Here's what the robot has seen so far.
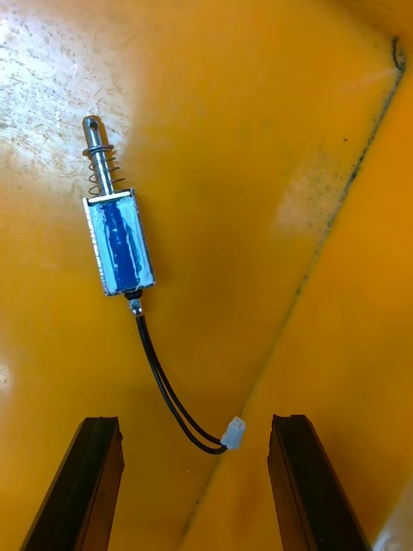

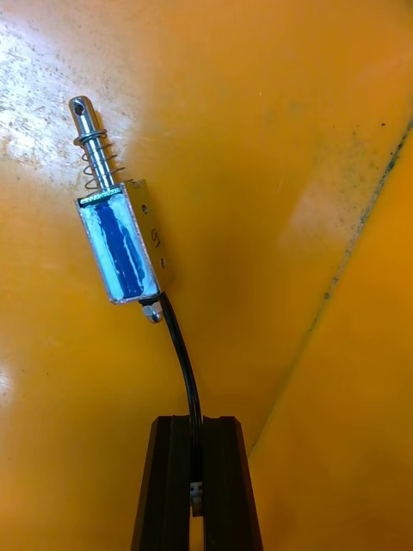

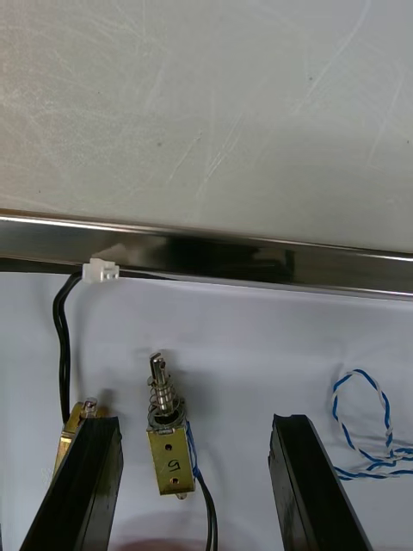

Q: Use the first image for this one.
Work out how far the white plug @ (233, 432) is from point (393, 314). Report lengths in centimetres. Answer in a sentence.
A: The vector from the white plug @ (233, 432) to point (393, 314) has a length of 5.8cm.
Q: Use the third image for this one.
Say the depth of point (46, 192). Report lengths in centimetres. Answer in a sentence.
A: The photo places point (46, 192) at a depth of 10.6cm.
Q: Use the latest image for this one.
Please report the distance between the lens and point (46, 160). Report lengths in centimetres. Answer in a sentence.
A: Point (46, 160) lies at roughly 10.4cm from the camera.
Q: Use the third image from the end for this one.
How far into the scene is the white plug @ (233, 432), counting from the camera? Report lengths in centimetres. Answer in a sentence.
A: The range from the camera to the white plug @ (233, 432) is 10.2cm.
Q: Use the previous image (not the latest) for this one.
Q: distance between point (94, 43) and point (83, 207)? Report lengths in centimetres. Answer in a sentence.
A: The direct distance between point (94, 43) and point (83, 207) works out to 4.5cm.
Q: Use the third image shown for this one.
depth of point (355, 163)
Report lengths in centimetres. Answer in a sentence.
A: The depth at point (355, 163) is 10.8cm.
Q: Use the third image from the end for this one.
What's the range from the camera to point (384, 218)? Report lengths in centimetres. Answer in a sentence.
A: The distance between the lens and point (384, 218) is 10.9cm.
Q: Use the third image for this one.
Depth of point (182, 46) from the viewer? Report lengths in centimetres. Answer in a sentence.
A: The range from the camera to point (182, 46) is 9.7cm.
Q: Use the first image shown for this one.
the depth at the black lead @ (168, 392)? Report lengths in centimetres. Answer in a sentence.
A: Measured from the camera, the black lead @ (168, 392) is 13.4cm away.
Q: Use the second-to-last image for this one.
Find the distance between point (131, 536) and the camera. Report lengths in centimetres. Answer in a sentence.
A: The photo places point (131, 536) at a depth of 13.4cm.
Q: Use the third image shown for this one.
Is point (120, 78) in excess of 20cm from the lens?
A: No
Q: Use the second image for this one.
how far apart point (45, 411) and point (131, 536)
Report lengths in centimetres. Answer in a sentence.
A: distance from point (45, 411) to point (131, 536) is roughly 6.7cm
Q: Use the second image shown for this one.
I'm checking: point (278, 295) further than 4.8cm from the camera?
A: Yes
